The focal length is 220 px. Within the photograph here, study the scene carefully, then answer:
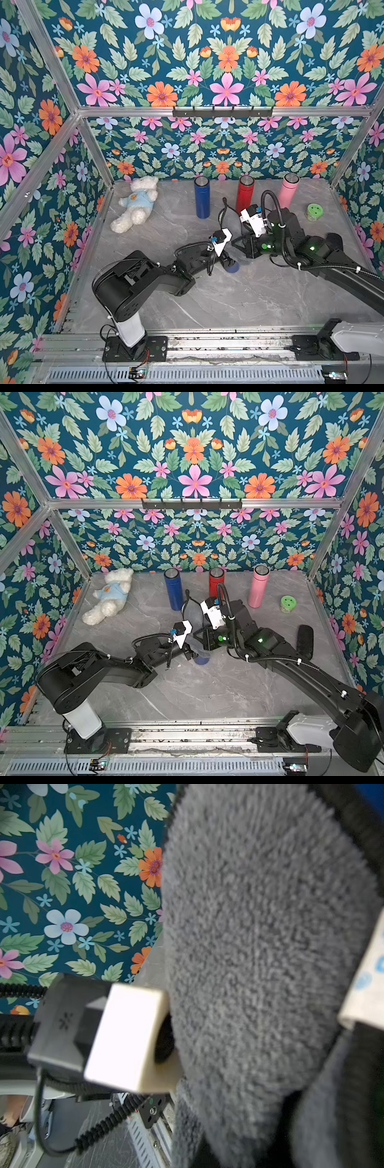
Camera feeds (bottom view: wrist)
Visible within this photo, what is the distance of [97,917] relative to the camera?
2.086 ft

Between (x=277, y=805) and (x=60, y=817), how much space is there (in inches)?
24.59

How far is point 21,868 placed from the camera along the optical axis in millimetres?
537

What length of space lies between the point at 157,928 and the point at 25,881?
30.7 centimetres

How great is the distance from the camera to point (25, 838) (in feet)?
1.694

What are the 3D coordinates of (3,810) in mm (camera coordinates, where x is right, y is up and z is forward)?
(-349, 295, 487)

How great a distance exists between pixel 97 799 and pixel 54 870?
0.582ft

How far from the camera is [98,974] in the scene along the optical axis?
0.707 metres

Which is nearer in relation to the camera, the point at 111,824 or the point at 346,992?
the point at 346,992

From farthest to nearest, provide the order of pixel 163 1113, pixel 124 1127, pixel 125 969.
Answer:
pixel 125 969
pixel 124 1127
pixel 163 1113

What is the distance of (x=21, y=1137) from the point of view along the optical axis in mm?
702

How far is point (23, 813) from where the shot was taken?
0.498m

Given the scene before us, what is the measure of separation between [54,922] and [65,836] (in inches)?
7.29

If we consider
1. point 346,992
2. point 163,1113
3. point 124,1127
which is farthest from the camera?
point 124,1127

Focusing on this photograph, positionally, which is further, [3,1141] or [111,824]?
[3,1141]

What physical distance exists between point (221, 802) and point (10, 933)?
0.672 meters

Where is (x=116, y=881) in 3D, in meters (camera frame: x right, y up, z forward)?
(-0.192, 0.235, 0.616)

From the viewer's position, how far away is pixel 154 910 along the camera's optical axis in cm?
68.9

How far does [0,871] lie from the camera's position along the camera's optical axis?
52.8 cm

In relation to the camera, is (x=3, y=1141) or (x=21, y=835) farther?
(x=3, y=1141)

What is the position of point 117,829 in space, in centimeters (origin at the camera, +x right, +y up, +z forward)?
(-17.4, 33.4, 56.4)

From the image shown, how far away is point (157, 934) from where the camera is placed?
72.7 centimetres

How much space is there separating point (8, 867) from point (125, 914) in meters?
0.235
